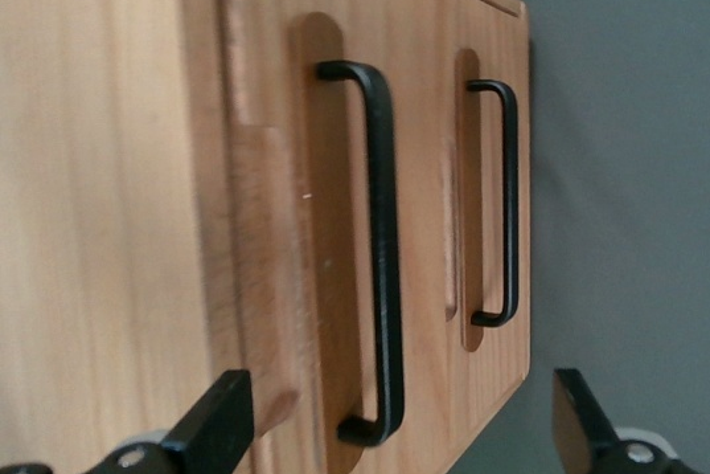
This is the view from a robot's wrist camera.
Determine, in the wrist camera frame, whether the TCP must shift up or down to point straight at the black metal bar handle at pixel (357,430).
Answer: down
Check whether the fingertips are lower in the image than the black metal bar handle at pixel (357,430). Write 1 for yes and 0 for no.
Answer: 0
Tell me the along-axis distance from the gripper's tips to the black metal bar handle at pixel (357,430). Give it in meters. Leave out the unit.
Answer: 0.064
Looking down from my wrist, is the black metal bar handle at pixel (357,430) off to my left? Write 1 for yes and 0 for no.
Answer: 1
